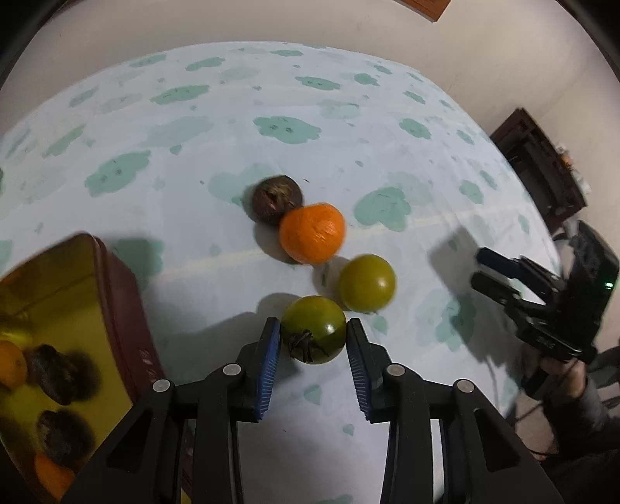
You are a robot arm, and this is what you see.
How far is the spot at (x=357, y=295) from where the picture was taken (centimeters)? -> 13
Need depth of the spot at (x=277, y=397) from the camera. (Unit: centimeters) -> 12
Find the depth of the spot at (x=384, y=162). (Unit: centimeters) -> 23
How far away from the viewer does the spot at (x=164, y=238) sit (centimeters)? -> 14
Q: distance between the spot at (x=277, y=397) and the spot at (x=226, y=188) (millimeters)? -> 145
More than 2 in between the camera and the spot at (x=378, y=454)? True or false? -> True.
